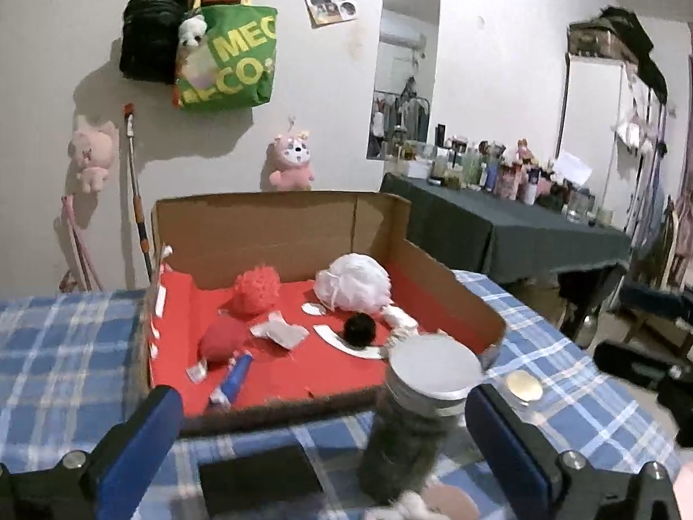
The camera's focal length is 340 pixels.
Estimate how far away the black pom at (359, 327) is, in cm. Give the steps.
Physical size ≈ 4.2 cm
Opposite edges: (359, 312), (359, 348)
Size in pixels = 348 - 312 = 36 px
Depth = focal length × physical size / size in pixels = 340 × 4.2 / 36 = 39.7 cm
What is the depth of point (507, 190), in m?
1.280
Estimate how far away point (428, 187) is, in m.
1.219
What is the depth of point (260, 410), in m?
0.257
